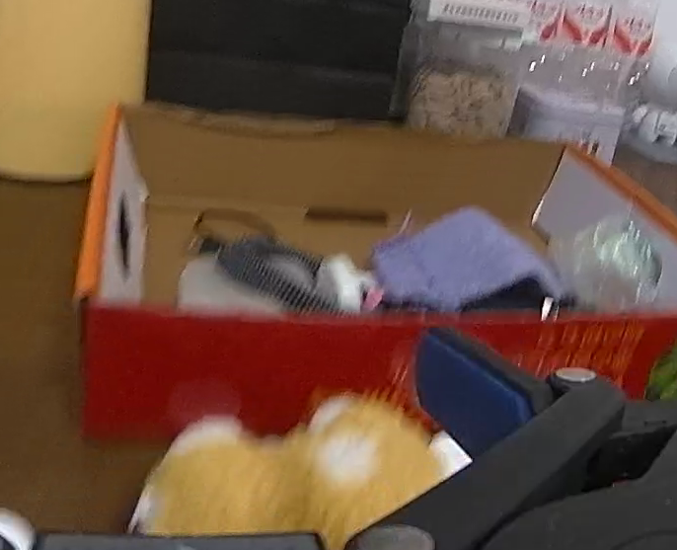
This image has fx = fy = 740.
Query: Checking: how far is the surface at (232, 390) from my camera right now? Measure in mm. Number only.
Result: 278
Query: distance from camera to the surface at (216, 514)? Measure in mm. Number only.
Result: 201
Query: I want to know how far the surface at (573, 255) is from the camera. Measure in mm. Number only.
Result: 407
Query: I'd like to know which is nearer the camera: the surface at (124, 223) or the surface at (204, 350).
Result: surface at (204, 350)
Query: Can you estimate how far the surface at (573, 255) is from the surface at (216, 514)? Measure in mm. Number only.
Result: 276
